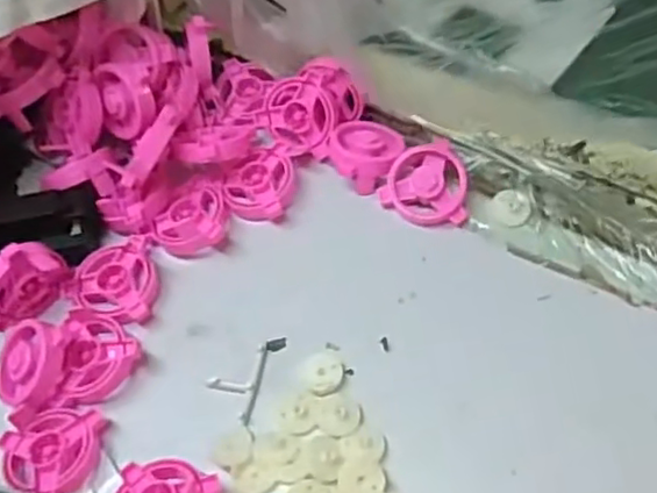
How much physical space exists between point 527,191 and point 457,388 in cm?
13.2

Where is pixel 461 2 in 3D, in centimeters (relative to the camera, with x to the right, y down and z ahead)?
(9.5, -17.5, 53.9)

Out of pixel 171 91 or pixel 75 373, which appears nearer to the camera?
pixel 75 373

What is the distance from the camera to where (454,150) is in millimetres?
462

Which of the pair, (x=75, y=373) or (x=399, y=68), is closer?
(x=75, y=373)

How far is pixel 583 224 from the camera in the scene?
0.441 metres

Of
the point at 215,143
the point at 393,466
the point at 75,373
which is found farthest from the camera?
the point at 215,143

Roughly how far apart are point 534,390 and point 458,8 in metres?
0.282

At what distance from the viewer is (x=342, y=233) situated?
466 mm

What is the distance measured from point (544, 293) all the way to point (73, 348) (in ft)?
0.874

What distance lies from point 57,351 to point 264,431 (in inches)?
4.78

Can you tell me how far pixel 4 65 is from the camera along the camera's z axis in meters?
0.468

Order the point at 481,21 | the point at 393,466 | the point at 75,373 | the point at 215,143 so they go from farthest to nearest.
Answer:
the point at 481,21 → the point at 215,143 → the point at 75,373 → the point at 393,466

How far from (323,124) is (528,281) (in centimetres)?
16.3

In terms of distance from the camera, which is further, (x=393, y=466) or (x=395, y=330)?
(x=395, y=330)

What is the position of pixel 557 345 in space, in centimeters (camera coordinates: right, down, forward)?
(12.6, 5.5, 41.0)

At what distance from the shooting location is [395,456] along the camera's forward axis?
15.30 inches

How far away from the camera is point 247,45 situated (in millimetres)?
478

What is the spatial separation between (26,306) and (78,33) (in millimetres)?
178

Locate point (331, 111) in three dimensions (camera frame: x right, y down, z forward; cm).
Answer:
(0.2, -8.7, 48.7)

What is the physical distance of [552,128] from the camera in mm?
464

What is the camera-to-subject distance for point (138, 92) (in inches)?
18.35

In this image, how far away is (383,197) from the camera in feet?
1.523
